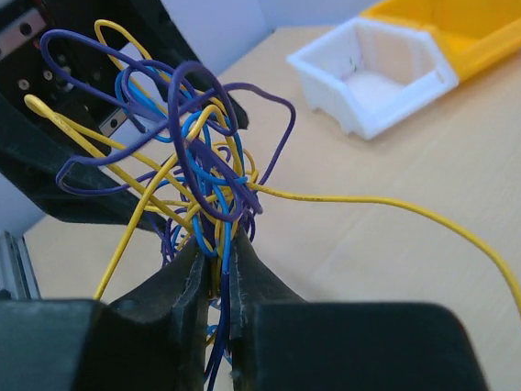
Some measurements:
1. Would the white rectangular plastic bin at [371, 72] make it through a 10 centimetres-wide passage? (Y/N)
N
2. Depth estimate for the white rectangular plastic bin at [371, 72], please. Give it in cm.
~53.1 centimetres
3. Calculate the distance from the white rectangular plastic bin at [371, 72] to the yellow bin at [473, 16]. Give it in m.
~0.138 metres
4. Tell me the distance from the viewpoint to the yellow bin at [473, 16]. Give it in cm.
~46.8 centimetres
